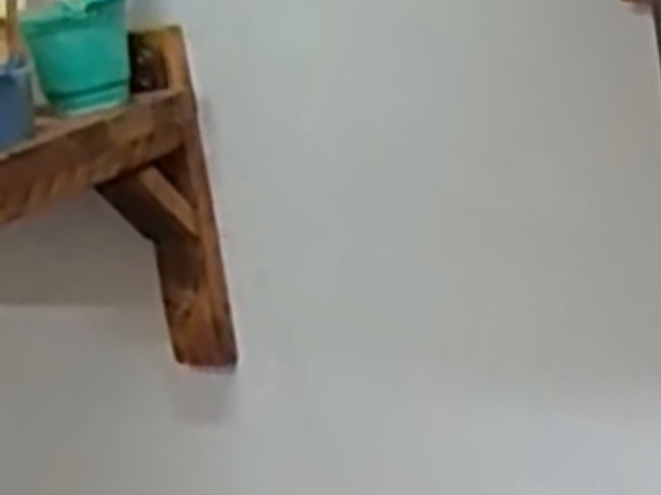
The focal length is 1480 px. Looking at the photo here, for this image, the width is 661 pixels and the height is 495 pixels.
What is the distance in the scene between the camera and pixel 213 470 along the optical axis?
141.9cm

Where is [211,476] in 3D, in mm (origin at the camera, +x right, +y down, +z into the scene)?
(-115, 221, 1422)

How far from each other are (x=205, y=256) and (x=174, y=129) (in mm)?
96

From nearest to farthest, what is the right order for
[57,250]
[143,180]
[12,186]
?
[12,186] → [143,180] → [57,250]

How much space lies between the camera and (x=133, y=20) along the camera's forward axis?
3.481ft

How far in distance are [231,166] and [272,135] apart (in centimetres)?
3.9

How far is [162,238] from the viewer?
1065mm

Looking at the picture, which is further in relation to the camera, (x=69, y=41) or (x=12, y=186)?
(x=69, y=41)

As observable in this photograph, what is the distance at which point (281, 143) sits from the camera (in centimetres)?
110.3

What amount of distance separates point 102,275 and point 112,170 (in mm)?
999

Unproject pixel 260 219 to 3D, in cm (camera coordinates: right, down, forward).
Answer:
(-5.3, -2.1, 110.9)

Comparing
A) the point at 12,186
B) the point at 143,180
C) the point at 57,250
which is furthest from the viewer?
the point at 57,250

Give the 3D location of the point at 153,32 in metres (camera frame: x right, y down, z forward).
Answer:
(-0.125, -0.152, 1.039)

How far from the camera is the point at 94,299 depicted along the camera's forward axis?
197.7 centimetres

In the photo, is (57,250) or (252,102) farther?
(57,250)

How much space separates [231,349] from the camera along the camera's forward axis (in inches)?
42.54

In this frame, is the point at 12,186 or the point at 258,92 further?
the point at 258,92

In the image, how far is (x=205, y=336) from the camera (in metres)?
1.087

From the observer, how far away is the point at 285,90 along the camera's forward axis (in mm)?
1102

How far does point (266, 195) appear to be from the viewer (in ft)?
3.629

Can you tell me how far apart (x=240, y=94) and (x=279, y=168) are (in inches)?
2.54

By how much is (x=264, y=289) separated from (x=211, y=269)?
0.066 m

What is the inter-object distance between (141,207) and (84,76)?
108 mm
